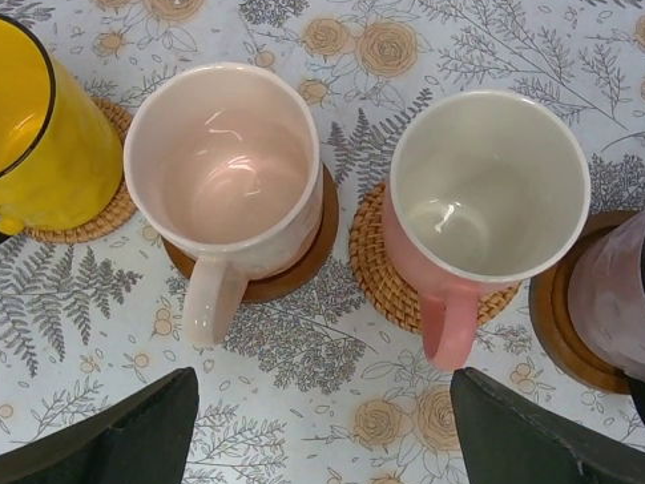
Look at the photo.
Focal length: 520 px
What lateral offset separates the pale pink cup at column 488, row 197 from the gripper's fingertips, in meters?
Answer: 0.090 m to the right
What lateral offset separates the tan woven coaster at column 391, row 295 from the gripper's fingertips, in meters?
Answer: 0.039 m to the right
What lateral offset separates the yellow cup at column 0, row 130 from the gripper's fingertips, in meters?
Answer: 0.193 m to the left
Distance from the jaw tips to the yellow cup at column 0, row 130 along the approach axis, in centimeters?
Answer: 19.7 cm
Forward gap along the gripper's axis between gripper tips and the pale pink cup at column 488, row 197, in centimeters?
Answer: 15.4 cm
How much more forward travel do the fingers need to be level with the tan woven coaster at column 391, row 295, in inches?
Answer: 5.0 in
